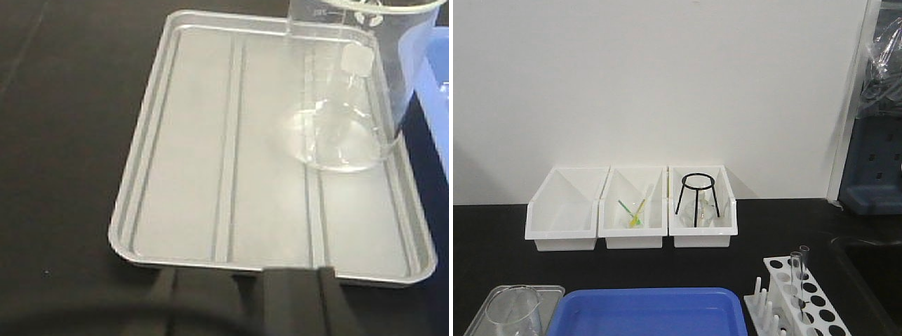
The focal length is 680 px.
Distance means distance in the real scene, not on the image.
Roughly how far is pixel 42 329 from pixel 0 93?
17.0 cm

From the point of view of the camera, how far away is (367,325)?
27.8cm

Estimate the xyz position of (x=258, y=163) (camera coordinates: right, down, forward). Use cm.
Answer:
(1.8, -0.2, 35.2)

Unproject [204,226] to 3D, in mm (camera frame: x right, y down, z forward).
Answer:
(-9, 27, 313)

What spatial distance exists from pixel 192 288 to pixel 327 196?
0.706 ft

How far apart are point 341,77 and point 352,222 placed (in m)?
0.07

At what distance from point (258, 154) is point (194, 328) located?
27.0 cm

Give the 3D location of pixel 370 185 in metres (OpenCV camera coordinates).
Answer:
(0.074, 0.009, 0.342)

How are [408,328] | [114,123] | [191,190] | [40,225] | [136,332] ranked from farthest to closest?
[114,123], [191,190], [40,225], [408,328], [136,332]

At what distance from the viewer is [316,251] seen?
1.001ft

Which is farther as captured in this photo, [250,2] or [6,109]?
[250,2]

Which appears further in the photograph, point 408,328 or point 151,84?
point 151,84

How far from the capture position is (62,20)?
0.47 m

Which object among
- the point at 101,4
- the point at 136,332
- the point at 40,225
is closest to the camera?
the point at 136,332

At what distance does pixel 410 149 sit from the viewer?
0.37 m

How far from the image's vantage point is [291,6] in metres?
0.32

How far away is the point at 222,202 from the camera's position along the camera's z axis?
1.073 feet

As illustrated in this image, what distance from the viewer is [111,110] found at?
38.4cm

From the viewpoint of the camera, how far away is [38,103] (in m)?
0.38

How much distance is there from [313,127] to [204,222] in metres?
0.07

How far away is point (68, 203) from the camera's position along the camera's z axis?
321mm

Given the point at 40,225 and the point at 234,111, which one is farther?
the point at 234,111

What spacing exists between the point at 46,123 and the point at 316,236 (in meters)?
0.16
